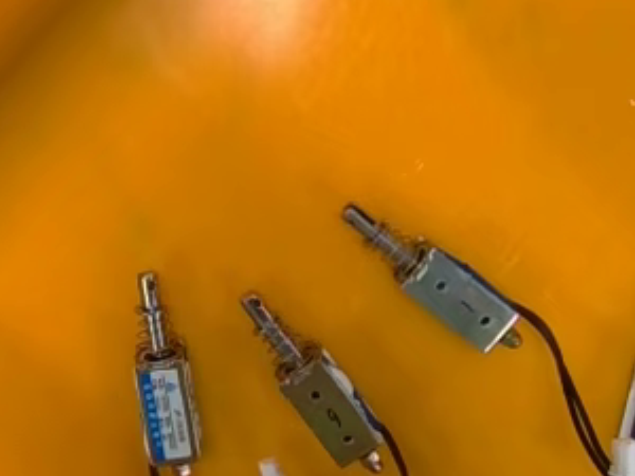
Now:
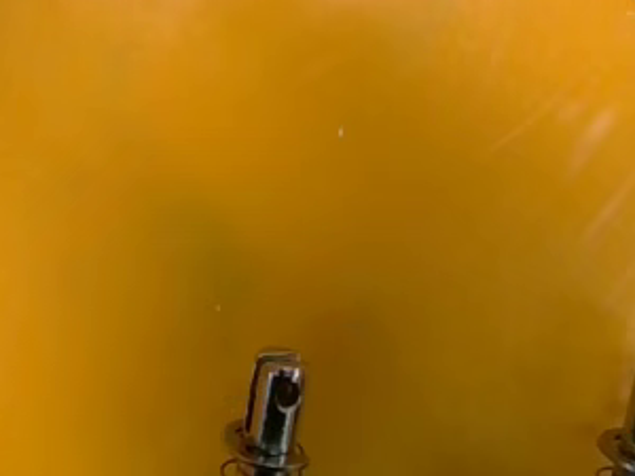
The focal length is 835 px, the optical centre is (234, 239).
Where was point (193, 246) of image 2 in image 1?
[133, 221]
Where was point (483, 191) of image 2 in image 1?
[248, 202]
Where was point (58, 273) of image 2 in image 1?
[78, 231]
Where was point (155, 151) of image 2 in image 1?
[119, 182]
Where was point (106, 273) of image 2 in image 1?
[98, 231]
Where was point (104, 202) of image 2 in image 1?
[98, 202]
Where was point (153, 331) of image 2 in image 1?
[116, 255]
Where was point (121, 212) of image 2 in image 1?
[105, 206]
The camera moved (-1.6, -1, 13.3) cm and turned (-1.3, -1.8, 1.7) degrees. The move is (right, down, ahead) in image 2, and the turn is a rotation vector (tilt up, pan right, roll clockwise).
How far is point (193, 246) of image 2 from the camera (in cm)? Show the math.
Same point in image 1: (133, 221)
Lens distortion: small
Corrected for the turn = (133, 221) rotated by (1.3, 1.8, -1.7) degrees = (159, 205)
Parallax in y = 205 - 246 = -41 px
Pixels from centre = 205 - 239 = -34 px
Depth = (focal length · move down - pixels from centre · move ahead) / parallax = (835 · (-1) - (-34) · 13.3) / (-41) = (-835 - (-452.2)) / (-41) = -382.8 / (-41) = 9.3 cm
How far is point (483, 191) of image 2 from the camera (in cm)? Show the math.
Same point in image 1: (248, 202)
Lens distortion: small
Corrected for the turn = (248, 202) rotated by (1.3, 1.8, -1.7) degrees = (273, 182)
Parallax in x = 273 - 483 = -210 px
Pixels from centre = 273 - 234 = 39 px
Depth = (focal length · move right - pixels from centre · move ahead) / parallax = (835 · (-1.6) - 39 · 13.3) / (-210) = (-1336 - 518.7) / (-210) = -1854.7 / (-210) = 8.8 cm
